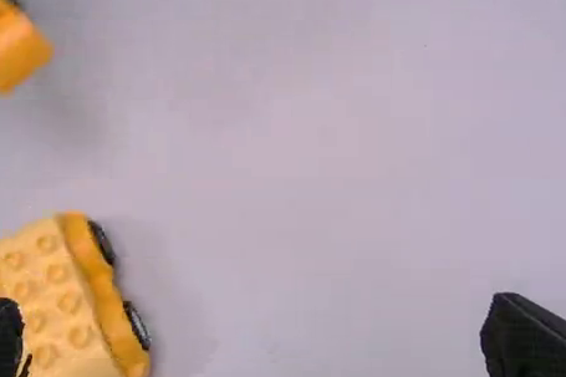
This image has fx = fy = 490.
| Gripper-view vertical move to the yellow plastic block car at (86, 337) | down |
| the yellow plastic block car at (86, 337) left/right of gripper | left |
